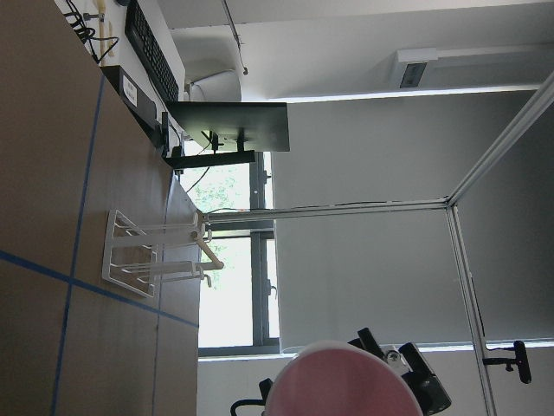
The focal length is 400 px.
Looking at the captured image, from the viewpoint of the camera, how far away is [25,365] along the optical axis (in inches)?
20.15

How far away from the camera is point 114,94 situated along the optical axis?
32.17 inches

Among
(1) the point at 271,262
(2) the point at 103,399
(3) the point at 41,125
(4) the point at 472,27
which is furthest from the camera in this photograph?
(1) the point at 271,262

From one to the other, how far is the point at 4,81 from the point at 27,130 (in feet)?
0.219

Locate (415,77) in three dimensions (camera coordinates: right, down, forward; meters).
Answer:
(0.915, -0.878, 2.660)

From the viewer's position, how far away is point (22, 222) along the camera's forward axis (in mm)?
523

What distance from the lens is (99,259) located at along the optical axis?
0.723 metres

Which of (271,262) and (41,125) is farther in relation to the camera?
(271,262)

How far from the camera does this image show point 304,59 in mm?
2565

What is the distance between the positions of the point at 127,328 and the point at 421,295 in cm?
215.0

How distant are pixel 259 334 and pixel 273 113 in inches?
76.06

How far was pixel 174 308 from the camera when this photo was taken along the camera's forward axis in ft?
3.682

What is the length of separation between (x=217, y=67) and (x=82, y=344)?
2.258 metres

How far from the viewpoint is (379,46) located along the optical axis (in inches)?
97.48

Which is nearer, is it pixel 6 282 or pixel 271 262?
pixel 6 282

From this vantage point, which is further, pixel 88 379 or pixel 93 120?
pixel 93 120

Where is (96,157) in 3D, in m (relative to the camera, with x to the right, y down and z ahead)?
(-0.328, -0.096, 0.730)

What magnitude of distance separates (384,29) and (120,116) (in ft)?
6.492

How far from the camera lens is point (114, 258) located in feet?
2.560

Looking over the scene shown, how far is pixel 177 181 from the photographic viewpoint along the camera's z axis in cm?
120.9

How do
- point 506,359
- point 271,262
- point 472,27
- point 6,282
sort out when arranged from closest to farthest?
point 6,282, point 506,359, point 472,27, point 271,262

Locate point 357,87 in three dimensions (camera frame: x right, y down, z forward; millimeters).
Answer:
(565, -874, 2857)

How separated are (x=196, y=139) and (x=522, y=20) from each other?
2.138 m
